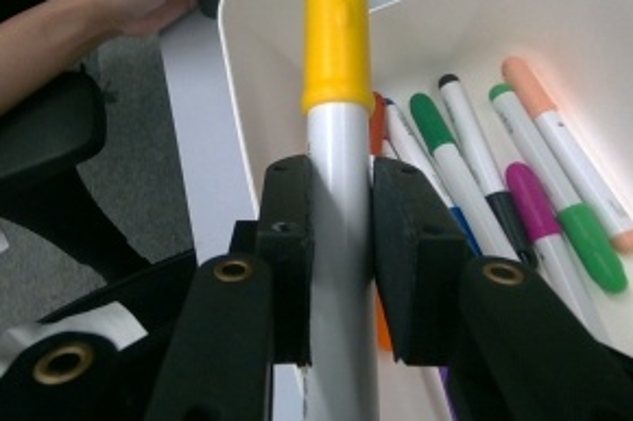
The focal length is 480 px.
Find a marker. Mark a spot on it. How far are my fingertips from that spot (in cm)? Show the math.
Where the fingertips would meet: pixel (330, 187), depth ≈ 11.2 cm
Marker: pixel (577, 217), depth ≈ 25.0 cm
Forward = object depth - fingertip depth = 25.0 - 11.2 = 13.8 cm
Right of the fingertips ≈ 14.2 cm
Down from the fingertips ≈ 2.4 cm
Distance = √(forward² + right² + down²) = √(13.8² + 14.2² + 2.4²) = 19.9 cm
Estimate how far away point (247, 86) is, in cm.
20.6
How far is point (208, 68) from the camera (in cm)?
39.0
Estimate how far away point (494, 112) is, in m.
0.299
